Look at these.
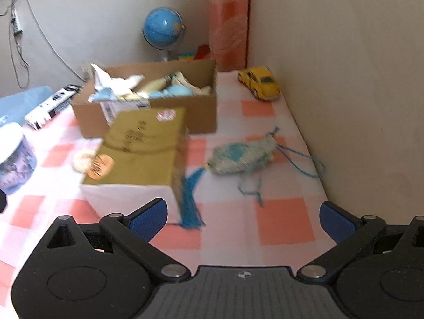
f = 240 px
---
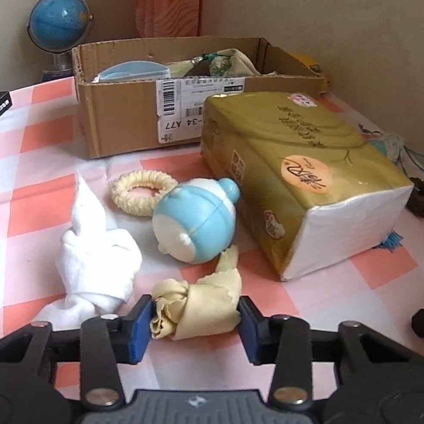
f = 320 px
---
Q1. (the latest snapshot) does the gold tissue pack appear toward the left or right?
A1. right

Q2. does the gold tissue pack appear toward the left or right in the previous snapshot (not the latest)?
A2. left

